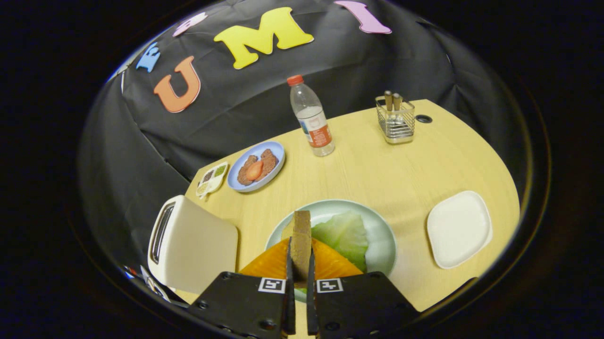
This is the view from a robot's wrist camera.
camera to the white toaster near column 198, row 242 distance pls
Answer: I'd say 0.169 metres.
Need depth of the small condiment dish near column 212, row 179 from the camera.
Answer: Maybe 0.493 metres.
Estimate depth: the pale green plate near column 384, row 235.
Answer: Estimated at 0.177 metres.
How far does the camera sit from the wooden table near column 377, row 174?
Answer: 0.292 metres.
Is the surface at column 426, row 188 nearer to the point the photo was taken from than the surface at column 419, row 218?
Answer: No
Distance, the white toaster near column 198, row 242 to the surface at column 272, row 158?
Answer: roughly 0.324 metres
